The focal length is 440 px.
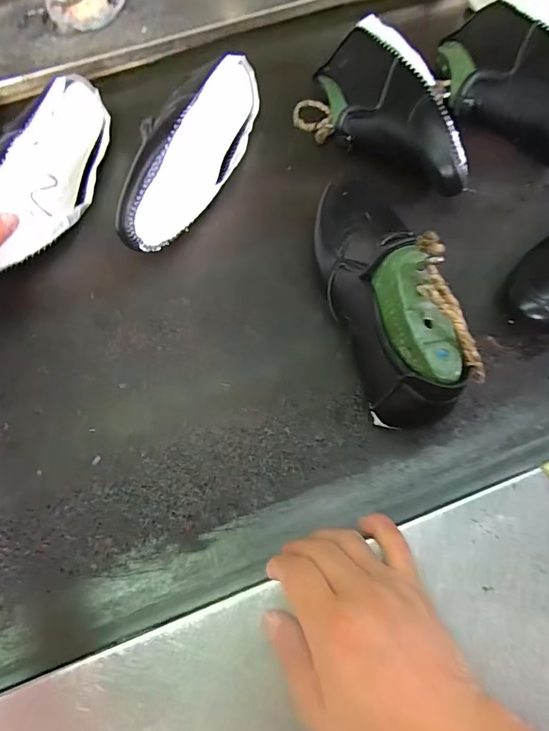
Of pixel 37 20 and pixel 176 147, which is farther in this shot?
pixel 37 20

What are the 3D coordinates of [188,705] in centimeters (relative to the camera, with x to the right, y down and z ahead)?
(-5.2, 20.5, 26.7)

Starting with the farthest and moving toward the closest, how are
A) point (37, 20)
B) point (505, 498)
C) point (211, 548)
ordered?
point (37, 20)
point (211, 548)
point (505, 498)

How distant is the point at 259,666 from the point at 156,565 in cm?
10.9

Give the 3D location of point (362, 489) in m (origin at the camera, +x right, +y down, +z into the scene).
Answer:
(0.071, 0.100, 0.356)

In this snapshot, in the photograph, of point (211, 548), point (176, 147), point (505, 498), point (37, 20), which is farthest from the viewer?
point (37, 20)

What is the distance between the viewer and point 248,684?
0.894 ft

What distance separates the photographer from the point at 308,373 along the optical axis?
0.405m

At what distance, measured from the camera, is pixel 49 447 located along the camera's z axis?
0.392 m

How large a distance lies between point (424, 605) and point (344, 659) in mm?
60

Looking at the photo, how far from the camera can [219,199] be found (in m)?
0.514

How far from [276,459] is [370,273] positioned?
173 mm

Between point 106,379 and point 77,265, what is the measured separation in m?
0.150

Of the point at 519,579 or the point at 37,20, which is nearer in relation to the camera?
the point at 519,579

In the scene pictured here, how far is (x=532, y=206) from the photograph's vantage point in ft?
1.559

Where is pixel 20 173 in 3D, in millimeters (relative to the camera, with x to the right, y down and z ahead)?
(-265, -200, 463)

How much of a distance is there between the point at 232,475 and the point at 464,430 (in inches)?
7.84

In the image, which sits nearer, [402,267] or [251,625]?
[251,625]

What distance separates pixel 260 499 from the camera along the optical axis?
1.175ft

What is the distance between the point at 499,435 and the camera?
370 millimetres

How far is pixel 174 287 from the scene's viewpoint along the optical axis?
46.2cm

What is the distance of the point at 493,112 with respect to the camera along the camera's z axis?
511 mm

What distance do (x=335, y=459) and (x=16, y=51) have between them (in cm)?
72.7
